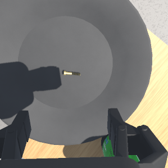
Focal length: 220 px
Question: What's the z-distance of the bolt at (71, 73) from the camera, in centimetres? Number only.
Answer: 29.5

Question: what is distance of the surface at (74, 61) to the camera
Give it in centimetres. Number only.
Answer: 29.5

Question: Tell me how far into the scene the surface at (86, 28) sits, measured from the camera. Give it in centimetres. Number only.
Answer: 28.3

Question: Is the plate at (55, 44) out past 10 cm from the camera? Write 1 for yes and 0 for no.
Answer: 1

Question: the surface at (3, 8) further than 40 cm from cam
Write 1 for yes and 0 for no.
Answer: 0

